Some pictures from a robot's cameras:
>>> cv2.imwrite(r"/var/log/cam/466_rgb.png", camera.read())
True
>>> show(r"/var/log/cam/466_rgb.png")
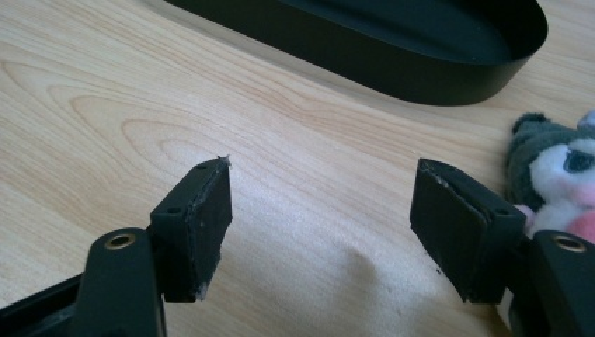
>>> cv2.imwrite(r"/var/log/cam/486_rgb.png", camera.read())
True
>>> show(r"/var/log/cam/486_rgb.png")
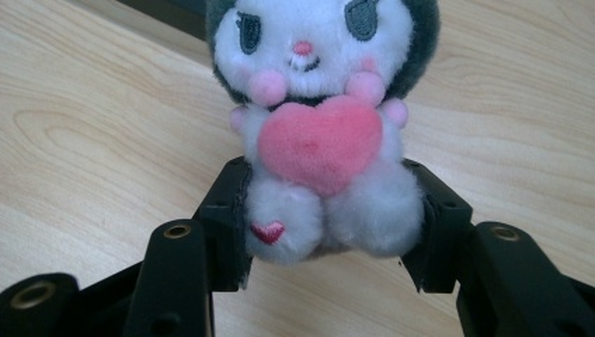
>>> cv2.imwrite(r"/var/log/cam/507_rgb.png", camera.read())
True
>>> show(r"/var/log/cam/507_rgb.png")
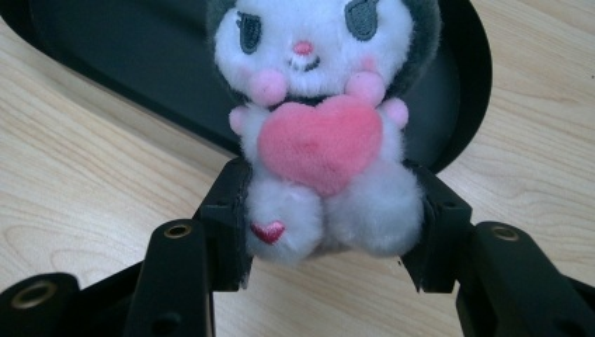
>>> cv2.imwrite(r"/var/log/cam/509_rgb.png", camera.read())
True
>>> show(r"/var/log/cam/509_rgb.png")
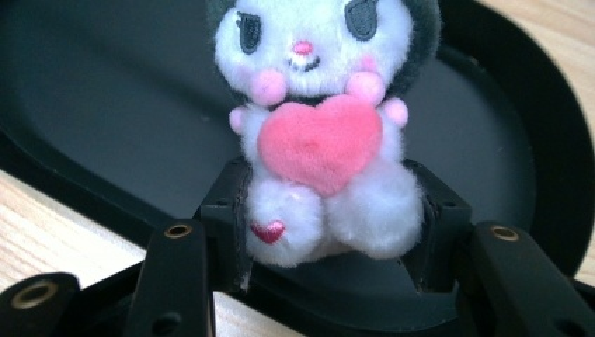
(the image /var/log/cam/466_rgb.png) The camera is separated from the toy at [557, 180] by 11.3 cm.
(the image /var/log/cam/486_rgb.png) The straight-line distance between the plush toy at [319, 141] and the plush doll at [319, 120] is 0.4 cm.
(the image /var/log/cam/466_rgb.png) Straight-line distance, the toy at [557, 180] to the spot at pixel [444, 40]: 13.9 cm.
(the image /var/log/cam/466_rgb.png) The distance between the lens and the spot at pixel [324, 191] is 13.4 cm.
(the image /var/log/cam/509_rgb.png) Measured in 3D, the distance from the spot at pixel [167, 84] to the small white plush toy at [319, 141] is 12.0 cm.
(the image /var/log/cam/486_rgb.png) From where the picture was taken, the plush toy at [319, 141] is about 6.0 cm away.
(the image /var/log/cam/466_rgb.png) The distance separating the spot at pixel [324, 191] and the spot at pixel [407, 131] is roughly 6.2 cm.
